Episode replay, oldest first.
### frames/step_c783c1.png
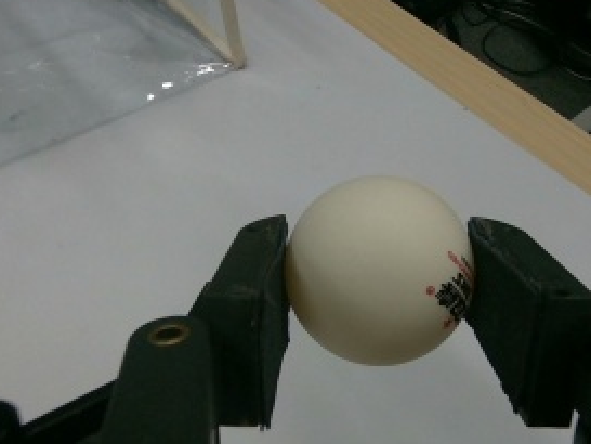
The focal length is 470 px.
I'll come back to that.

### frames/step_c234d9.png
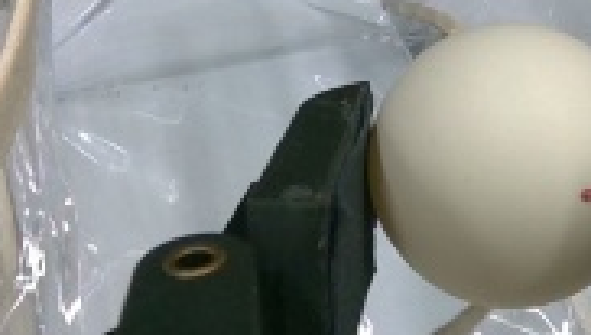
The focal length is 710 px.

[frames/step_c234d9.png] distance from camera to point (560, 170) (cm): 7.8
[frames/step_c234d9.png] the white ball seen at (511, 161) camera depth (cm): 7.9
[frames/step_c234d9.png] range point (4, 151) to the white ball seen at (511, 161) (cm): 10.4
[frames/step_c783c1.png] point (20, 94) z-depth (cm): 34.5
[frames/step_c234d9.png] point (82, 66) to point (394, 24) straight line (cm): 16.7
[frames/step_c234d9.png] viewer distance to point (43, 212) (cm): 35.3
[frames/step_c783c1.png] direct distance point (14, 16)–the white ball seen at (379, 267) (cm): 43.1
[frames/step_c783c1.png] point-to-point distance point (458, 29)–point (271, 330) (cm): 174.7
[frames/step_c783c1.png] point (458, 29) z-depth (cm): 158.3
